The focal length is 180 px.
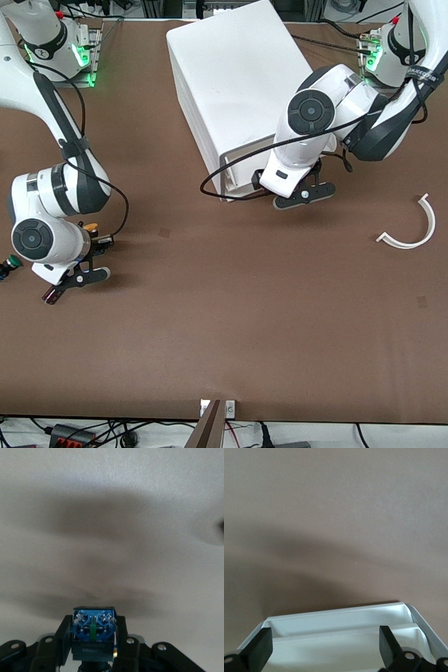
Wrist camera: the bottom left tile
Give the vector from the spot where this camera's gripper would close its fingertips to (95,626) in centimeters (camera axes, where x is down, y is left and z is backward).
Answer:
(-0.9, -0.2, 2.4)

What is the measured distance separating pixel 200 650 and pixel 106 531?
166 mm

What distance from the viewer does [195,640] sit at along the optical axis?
0.636ft

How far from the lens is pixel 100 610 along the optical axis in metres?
0.14

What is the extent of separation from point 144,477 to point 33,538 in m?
0.10

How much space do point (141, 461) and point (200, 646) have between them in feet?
0.63

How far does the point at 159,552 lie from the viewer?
160 mm

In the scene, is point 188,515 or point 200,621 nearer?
point 188,515

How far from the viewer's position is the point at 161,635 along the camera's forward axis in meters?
0.19

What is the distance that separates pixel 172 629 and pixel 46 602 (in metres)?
0.13

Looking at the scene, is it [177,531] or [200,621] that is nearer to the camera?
[177,531]

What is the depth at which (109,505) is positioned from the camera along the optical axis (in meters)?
0.15

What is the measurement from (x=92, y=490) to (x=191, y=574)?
11.4 centimetres

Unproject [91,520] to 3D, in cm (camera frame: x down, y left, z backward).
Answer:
(-3.3, 1.7, -15.1)

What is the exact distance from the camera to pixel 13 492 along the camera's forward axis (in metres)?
0.14

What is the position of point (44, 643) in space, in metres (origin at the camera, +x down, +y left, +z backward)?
(0.053, 0.043, -0.113)

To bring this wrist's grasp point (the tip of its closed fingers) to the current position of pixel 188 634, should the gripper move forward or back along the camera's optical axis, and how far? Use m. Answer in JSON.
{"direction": "forward", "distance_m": 0.028}

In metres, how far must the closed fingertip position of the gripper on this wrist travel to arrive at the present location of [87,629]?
0.02

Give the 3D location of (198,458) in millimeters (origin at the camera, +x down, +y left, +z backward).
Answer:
(-75, -64, -135)

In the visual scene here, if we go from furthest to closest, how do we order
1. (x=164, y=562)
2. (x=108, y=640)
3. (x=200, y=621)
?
1. (x=200, y=621)
2. (x=164, y=562)
3. (x=108, y=640)

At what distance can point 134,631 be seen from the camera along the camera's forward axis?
190 mm

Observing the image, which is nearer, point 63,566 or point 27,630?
point 63,566

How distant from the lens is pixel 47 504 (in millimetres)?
147

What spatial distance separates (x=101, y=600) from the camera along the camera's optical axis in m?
0.18

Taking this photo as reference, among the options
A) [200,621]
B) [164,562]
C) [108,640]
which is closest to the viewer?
[108,640]

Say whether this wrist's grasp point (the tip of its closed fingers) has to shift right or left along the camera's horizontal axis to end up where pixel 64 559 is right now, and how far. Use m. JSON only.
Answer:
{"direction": "left", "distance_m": 0.029}

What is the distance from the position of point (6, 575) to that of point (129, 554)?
11.8 cm
